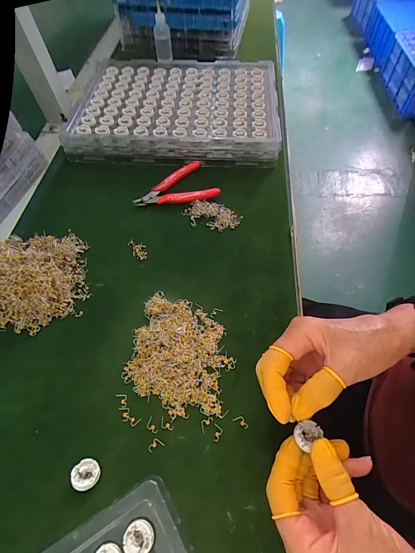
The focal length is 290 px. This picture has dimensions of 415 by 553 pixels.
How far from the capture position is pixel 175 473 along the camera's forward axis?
261 mm

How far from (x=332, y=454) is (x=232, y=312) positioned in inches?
6.71

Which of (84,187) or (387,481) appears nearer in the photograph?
(387,481)

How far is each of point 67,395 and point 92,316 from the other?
0.088 m

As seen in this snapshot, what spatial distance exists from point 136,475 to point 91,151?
1.488ft

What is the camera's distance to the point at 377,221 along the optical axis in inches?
51.62

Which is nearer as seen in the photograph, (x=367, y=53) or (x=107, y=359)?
(x=107, y=359)

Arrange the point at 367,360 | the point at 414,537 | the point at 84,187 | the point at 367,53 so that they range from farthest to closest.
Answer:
the point at 367,53 → the point at 84,187 → the point at 414,537 → the point at 367,360

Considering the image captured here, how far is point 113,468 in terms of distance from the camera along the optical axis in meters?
0.261

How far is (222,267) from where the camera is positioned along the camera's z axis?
1.236 feet

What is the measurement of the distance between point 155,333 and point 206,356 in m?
0.061

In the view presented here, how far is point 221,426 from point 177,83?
0.577 meters

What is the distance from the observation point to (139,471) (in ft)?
0.853

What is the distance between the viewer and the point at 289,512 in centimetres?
20.2

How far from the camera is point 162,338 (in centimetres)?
30.8

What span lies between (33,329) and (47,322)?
0.053 ft

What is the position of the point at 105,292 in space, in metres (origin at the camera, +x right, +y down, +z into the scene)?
(-0.126, 0.019, 0.357)

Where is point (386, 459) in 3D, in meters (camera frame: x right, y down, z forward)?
(0.200, 0.204, 0.324)

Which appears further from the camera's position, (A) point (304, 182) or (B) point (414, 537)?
(A) point (304, 182)

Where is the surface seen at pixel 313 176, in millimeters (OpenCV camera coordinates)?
(529, -499, 1439)

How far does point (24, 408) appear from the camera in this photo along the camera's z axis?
290mm

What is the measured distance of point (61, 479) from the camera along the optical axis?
0.254 m

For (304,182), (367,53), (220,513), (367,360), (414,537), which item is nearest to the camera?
(367,360)
